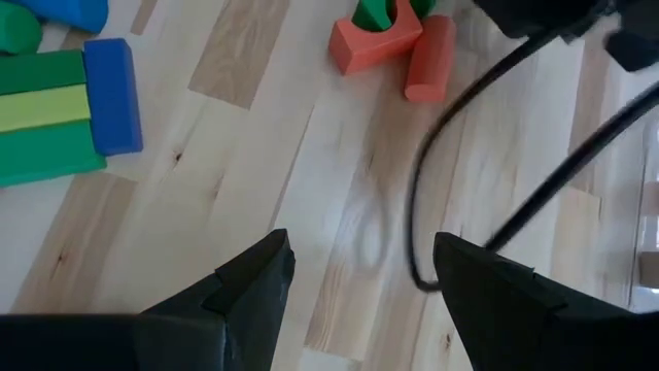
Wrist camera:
Should the camera swing left or right to bring the long blue rectangular toy block at (108,56) toward the centre of the view?
Answer:
Left
If you stood where the camera is, facing the same way, which way, right or left, would you turn your head to look straight at the long blue rectangular toy block at (108,56)?
Answer:
Left
